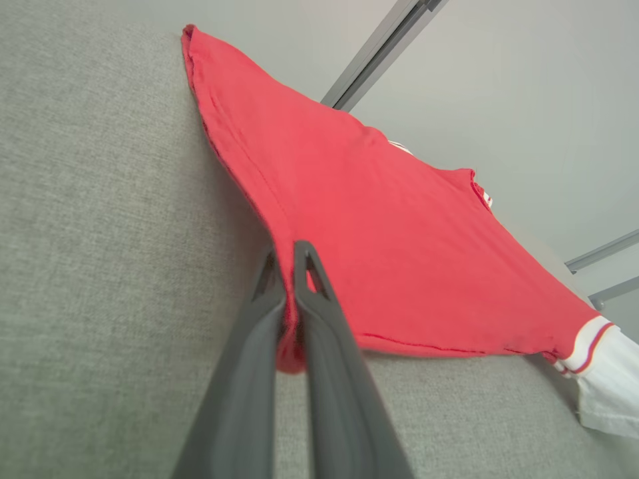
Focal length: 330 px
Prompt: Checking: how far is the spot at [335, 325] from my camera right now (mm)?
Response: 75 millimetres

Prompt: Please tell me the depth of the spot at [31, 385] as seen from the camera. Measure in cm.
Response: 8.7 centimetres

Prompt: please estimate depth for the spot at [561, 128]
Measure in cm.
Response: 70.9 centimetres

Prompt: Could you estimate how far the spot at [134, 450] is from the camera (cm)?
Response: 9.4 centimetres

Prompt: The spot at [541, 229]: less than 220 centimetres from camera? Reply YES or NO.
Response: YES

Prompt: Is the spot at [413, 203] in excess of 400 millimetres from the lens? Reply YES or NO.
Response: NO

